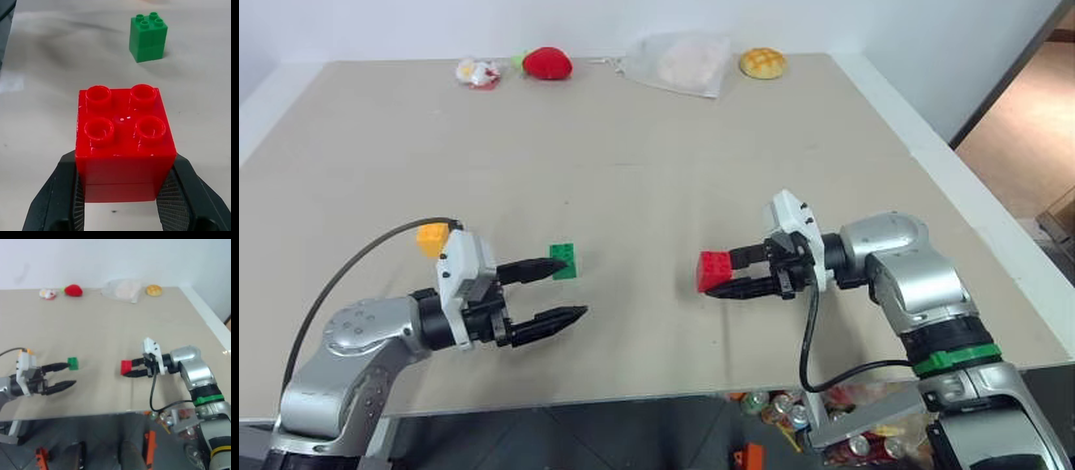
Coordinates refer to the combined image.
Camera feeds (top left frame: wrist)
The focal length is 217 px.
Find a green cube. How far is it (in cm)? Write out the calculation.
Position in the image: (147, 37)
Edge pixels: (129, 36), (166, 38)
Apparent size = sqrt((166 - 129)^2 + (38 - 36)^2) = 37 px
Real size ≈ 3.9 cm
Depth = focal length * real size / apparent size = 217 * 3.9 / 37 = 22.9 cm
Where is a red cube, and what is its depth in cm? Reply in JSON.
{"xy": [124, 139], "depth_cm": 6.9}
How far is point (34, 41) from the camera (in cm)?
28.5
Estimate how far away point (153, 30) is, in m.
0.215
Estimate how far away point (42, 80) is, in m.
0.232
